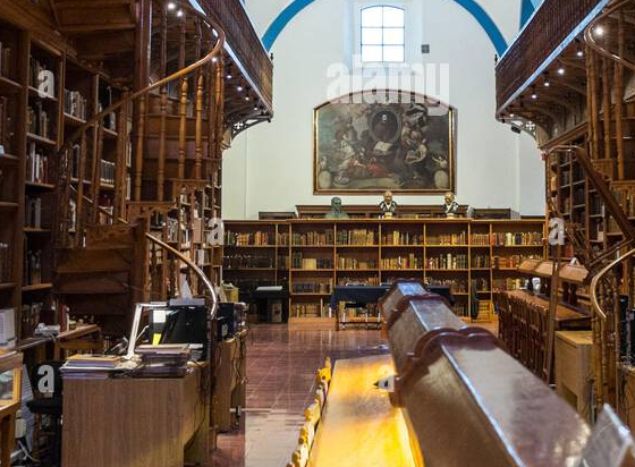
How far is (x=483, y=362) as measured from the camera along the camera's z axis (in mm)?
2743

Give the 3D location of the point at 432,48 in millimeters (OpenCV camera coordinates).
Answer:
(2517, -4049, 21383)

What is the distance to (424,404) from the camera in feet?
8.82

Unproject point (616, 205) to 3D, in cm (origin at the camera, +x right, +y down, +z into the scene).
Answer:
(196, -18, 643)

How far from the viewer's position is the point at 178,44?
11642 mm

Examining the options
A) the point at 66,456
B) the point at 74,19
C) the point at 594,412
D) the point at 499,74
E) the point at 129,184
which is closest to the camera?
the point at 66,456

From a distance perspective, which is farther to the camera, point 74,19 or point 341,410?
point 74,19

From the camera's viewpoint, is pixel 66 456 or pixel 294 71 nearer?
pixel 66 456

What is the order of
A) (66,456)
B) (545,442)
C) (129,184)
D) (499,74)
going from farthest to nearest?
(499,74) > (129,184) > (66,456) > (545,442)

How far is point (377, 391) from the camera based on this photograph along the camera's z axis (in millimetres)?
4064

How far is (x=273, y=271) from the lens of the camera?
18185mm

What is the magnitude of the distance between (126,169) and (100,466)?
2923 millimetres

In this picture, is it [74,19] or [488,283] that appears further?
[488,283]

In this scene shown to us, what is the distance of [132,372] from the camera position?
17.3 feet

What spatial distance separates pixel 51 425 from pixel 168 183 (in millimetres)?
3347

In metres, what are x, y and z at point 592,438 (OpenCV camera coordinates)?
(0.43, 0.32, 1.55)

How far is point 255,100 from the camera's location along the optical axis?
16742 millimetres

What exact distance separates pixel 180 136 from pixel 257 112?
408 inches

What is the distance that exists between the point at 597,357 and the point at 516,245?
39.8 ft

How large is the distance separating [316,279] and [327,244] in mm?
658

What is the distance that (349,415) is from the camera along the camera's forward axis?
11.8ft

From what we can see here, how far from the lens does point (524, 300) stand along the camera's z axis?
34.3 feet

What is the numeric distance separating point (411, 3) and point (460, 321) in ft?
60.2
